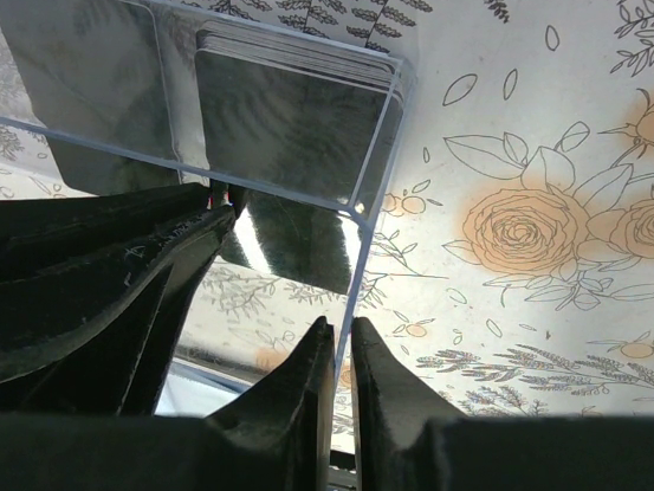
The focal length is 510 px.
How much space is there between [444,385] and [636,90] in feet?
0.568

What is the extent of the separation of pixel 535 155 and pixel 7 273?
138 mm

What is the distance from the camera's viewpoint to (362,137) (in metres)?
0.154

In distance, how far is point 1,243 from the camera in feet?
0.350

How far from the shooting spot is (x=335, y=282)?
213 mm

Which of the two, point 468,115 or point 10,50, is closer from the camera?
point 468,115

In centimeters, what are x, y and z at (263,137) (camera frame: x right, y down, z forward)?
(-2.0, -3.4, 16.5)

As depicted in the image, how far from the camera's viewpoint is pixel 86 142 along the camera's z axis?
19.2cm

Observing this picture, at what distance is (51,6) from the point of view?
15.9cm

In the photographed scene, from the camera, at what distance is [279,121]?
6.27 inches

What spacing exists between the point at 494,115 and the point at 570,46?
0.085 feet

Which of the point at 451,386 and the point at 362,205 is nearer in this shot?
the point at 362,205

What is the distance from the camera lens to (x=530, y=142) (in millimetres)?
146

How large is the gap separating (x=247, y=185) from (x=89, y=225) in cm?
6.0

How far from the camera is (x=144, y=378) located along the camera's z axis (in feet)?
0.489

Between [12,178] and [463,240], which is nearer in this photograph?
[463,240]

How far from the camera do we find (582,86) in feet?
0.426

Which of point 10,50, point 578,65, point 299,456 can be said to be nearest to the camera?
point 299,456

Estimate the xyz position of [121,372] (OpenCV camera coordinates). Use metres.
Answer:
(-0.053, 0.033, 0.132)

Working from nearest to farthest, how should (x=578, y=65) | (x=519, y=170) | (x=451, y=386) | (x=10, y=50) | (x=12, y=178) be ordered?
(x=578, y=65)
(x=519, y=170)
(x=10, y=50)
(x=12, y=178)
(x=451, y=386)

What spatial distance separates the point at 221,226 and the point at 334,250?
0.174 feet

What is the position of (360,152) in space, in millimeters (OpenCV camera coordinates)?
(10, -29, 158)

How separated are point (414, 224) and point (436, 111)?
0.155 ft
